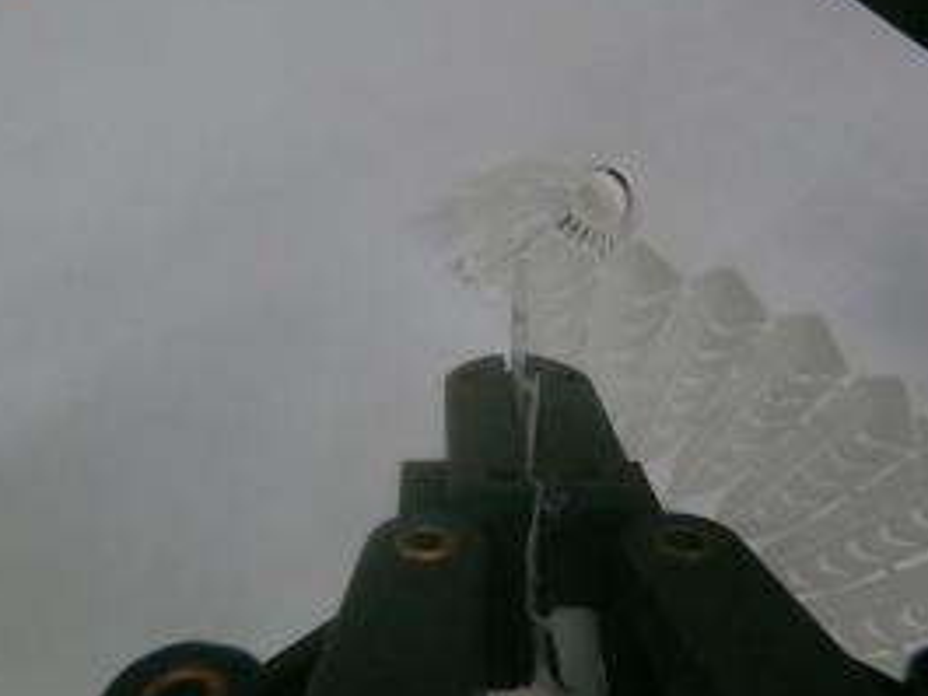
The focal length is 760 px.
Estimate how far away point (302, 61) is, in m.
0.34
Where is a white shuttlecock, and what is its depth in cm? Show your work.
Location: (544, 197)
Edges: (467, 225), (625, 225)
Size in pixels = 625 - 467 = 158 px
True size ≈ 6.4 cm
Distance = focal length × true size / size in pixels = 760 × 6.4 / 158 = 30.8 cm
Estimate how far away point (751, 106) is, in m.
0.39
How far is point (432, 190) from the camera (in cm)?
31.4
